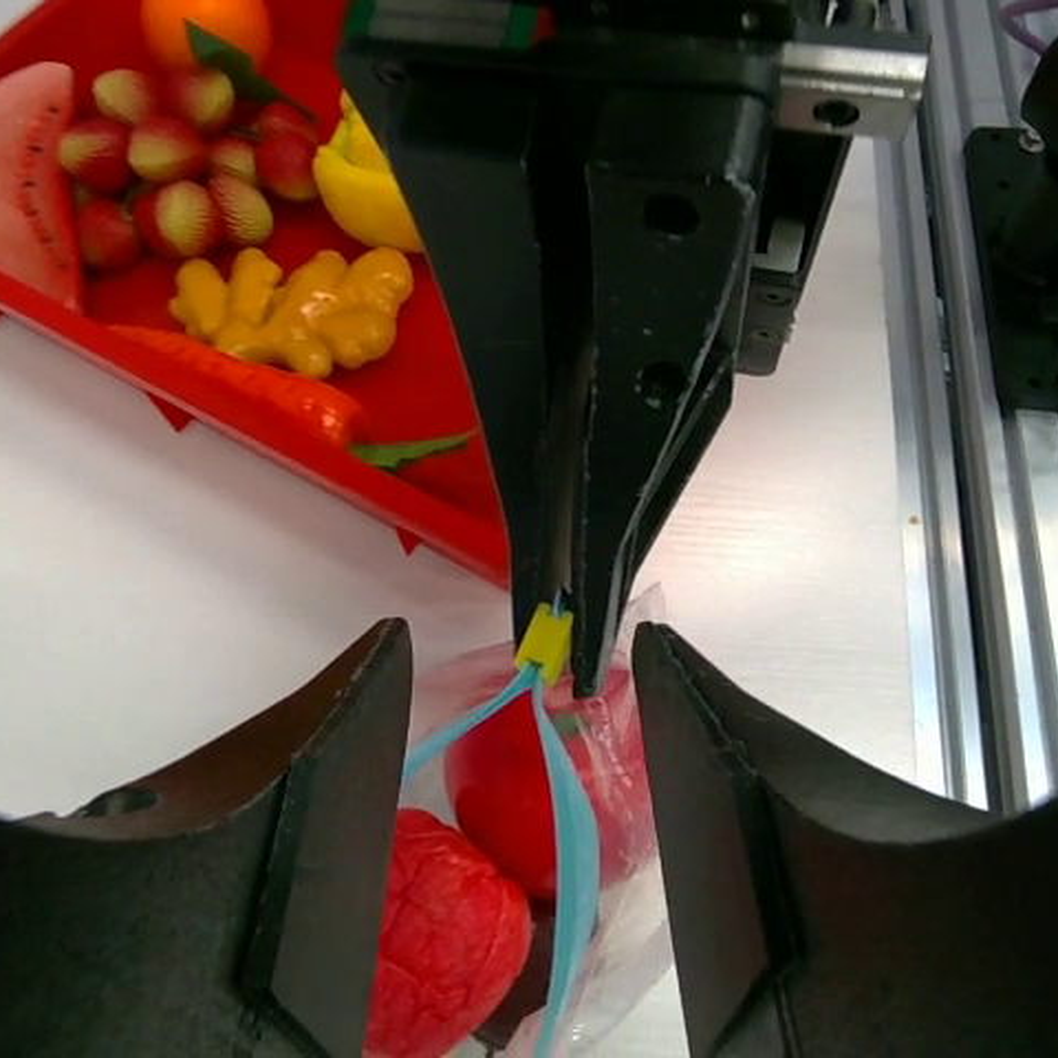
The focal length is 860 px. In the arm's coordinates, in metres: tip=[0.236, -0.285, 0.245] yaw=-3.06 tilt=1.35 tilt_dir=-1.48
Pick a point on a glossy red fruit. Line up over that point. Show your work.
Glossy red fruit: at (510, 816)
Where the gripper would land: (536, 691)
Gap right in the image ≈ -0.011 m
Gap up in the image ≈ -0.010 m
Image right, in the arm's axes = (cos(yaw), sin(yaw)) = (cos(-3.06), sin(-3.06)) = (-0.997, -0.082)
Image up, in the arm's axes = (-sin(yaw), cos(yaw)) = (0.082, -0.997)
Move = gap right × image right + gap up × image up = -0.011 × (-0.997, -0.082) + (-0.010) × (0.082, -0.997) = (0.010, 0.011) m
New position = tip + move = (0.236, -0.285) + (0.010, 0.011) = (0.246, -0.274) m
Distance to move = √(0.010² + 0.011²) = 0.015 m
Lined up before moving (within 0.02 m)? 0.015 < 0.02, so yes
